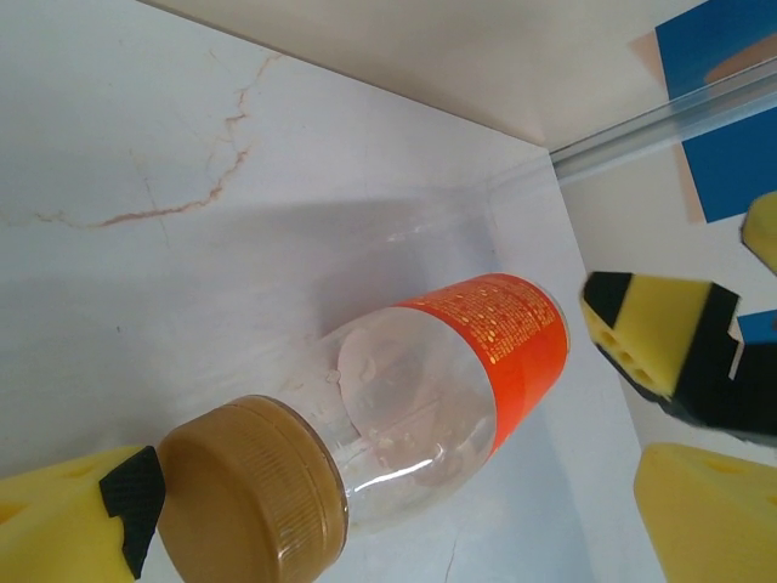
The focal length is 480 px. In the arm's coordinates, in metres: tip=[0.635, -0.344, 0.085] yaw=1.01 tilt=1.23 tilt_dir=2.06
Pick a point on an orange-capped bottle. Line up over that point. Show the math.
Orange-capped bottle: at (403, 400)
Spot straight below the gripper: (331, 476)
Offset right in the picture ≈ 0.020 m
Offset up in the picture ≈ 0.021 m
Picture right, in the arm's axes = (cos(yaw), sin(yaw)) = (cos(1.01), sin(1.01)) = (0.532, 0.847)
Picture up, in the arm's axes = (-sin(yaw), cos(yaw)) = (-0.847, 0.532)
Move = offset right · picture right + offset up · picture up = 0.020 · (0.532, 0.847) + 0.021 · (-0.847, 0.532) = (-0.007, 0.028) m
Target = tip + move = (0.635, -0.344) + (-0.007, 0.028) = (0.628, -0.316) m
Length of the move = √((-0.007)² + 0.028²) = 0.029 m
Lined up before the move (within 0.02 m)? 0.029 ≥ 0.02, so no
